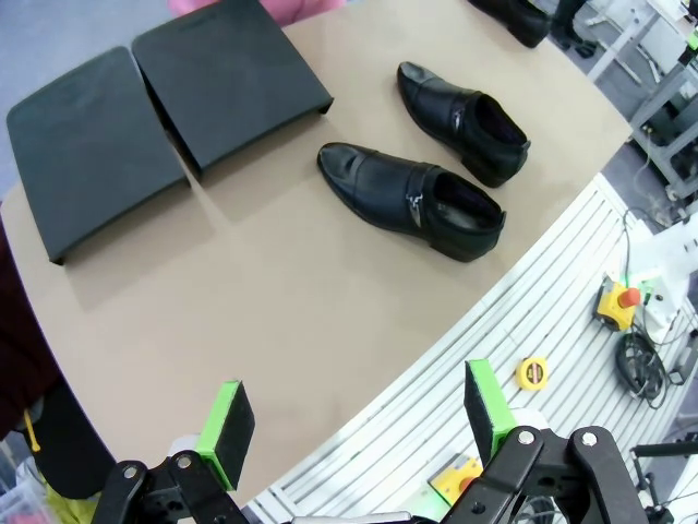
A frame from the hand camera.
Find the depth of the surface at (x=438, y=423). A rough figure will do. Approximately 62 centimeters
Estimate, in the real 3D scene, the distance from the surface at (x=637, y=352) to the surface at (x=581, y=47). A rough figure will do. Approximately 272 centimeters
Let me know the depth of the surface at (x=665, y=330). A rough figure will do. Approximately 73 centimeters
